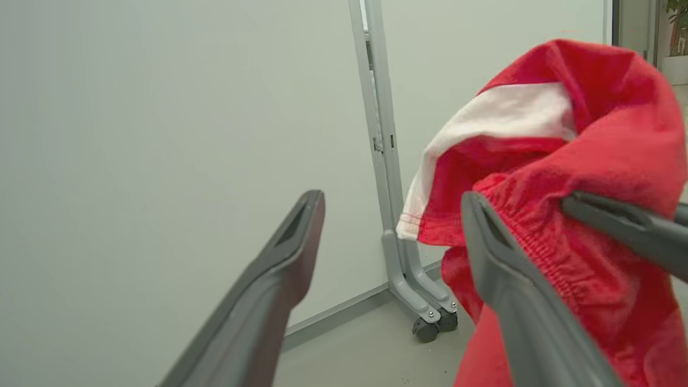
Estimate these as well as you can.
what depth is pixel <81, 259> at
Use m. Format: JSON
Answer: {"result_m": 0.668}
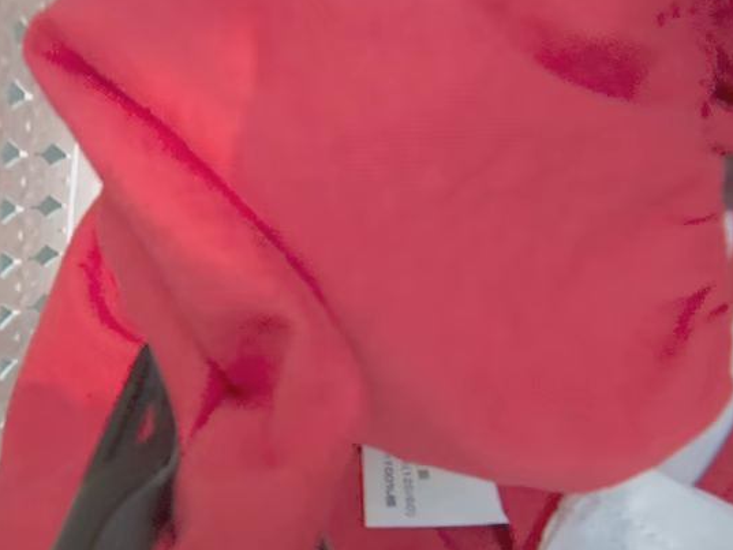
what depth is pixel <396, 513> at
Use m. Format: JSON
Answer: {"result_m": 0.168}
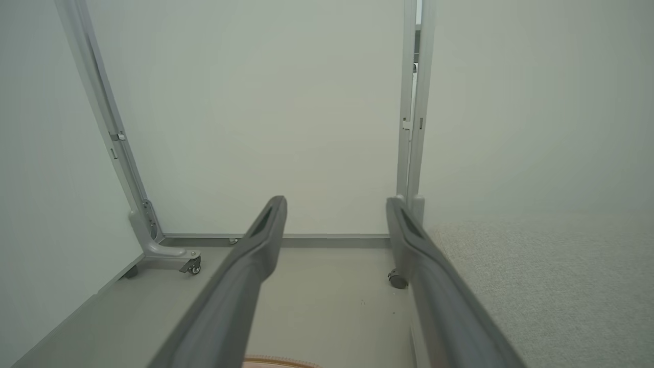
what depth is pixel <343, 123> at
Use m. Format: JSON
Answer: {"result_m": 0.786}
